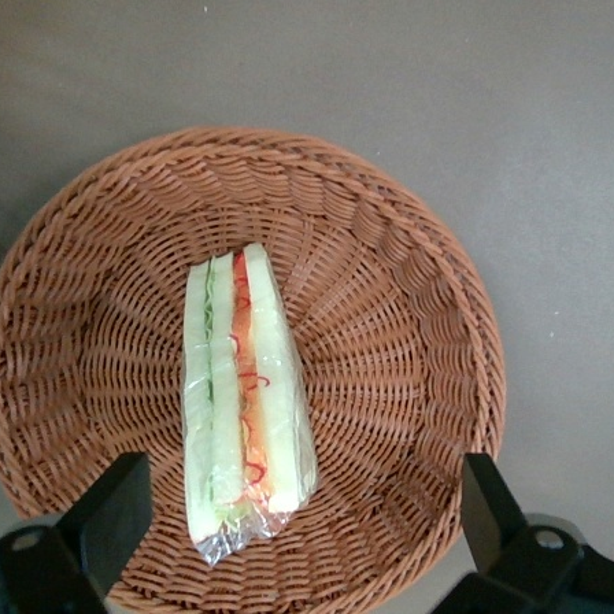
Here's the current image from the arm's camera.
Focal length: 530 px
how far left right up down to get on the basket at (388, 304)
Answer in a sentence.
For a straight-on approach to the basket at (388, 304), shift the end effector 36 millimetres to the right and 18 millimetres up.
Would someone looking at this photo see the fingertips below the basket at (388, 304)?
Yes.
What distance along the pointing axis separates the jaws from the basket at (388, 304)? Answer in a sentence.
The along-axis distance from the fingertips to the basket at (388, 304) works out to 164 millimetres.
